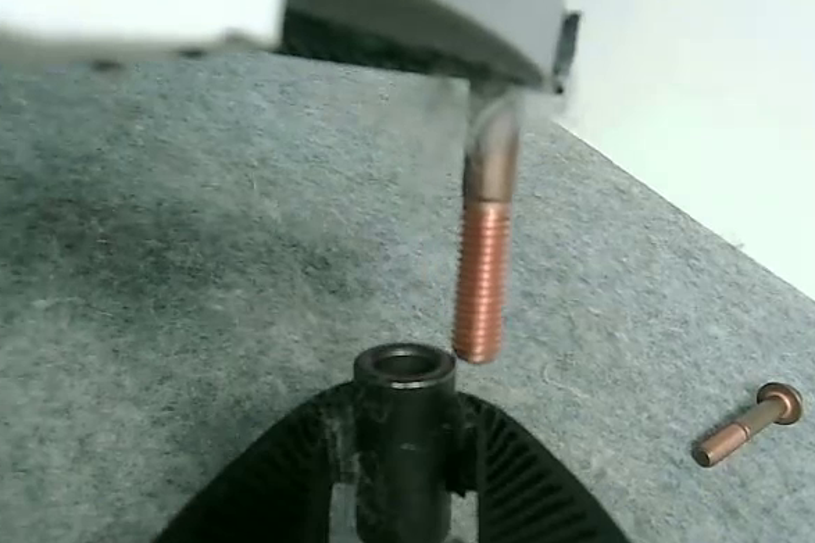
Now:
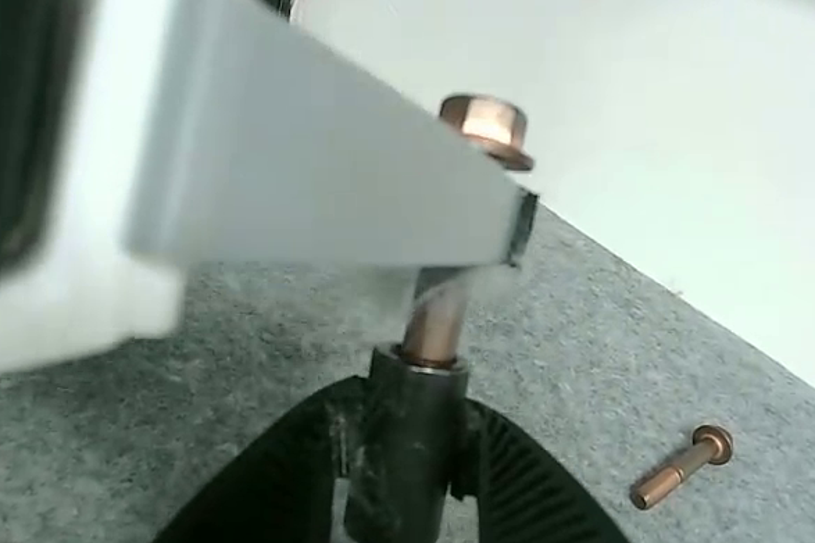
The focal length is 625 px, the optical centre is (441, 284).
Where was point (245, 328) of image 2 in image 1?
[288, 260]
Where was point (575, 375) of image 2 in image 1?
[632, 325]
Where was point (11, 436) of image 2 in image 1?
[48, 358]
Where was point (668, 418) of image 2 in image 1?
[730, 374]
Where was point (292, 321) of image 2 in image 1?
[336, 256]
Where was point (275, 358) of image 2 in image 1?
[319, 293]
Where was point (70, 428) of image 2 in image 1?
[108, 352]
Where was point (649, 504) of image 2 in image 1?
[712, 462]
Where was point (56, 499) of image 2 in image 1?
[93, 423]
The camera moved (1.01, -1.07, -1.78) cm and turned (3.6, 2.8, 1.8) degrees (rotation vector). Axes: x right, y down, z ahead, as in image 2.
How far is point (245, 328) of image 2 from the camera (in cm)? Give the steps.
Same point in image 1: (288, 260)
Lens distortion: small
Corrected for the turn = (288, 260) rotated by (-3.6, -2.8, -1.8) degrees = (255, 305)
Shift in y = 305 - 328 = -23 px
Pixels from centre = 305 - 284 = 21 px
Depth = (focal length × move down - pixels from centre × move ahead) / shift = (625 × (-1.07) - 21 × (-1.78)) / (-23) = (-668.75 - (-37.38)) / (-23) = -631.37 / (-23) = 27.5 cm
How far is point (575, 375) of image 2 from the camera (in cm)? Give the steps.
Same point in image 1: (632, 325)
Lens distortion: small
Corrected for the turn = (632, 325) rotated by (-3.6, -2.8, -1.8) degrees = (602, 358)
Shift in x = 602 - 575 = 27 px
Pixels from centre = 602 - 441 = 161 px
Depth = (focal length × move right - pixels from centre × move ahead) / shift = (625 × 1.01 - 161 × (-1.78)) / 27 = (631.25 - (-286.58)) / 27 = 917.83 / 27 = 34.0 cm
